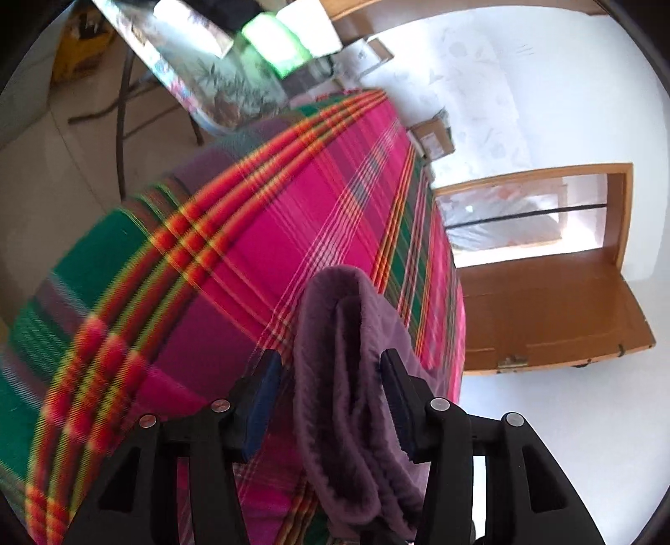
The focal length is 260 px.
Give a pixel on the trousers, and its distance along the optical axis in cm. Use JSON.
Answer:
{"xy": [351, 377], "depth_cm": 12.7}

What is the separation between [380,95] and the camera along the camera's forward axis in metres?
0.382

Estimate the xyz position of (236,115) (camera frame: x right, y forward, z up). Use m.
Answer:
(-0.124, 0.259, 0.220)

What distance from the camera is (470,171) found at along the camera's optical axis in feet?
3.915

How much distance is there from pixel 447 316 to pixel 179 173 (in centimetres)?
54.2

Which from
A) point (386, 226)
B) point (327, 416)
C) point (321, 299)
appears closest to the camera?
point (327, 416)

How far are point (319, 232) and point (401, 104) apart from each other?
131.4 cm

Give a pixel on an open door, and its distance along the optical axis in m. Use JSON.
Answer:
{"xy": [544, 310], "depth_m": 1.219}

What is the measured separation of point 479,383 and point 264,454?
1.695 metres

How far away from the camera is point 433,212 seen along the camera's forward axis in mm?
536

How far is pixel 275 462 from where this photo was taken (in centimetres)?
11.5

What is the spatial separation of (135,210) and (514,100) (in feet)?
4.979

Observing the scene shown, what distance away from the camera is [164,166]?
624mm

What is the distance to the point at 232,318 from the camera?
11.1 centimetres

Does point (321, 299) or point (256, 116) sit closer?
point (321, 299)

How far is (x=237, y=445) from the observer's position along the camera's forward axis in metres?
0.063

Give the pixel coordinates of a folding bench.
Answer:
(196, 79)

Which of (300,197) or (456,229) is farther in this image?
(456,229)

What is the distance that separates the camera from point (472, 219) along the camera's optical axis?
1.668m

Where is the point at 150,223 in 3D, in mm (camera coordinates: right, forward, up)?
(-73, 82, 26)
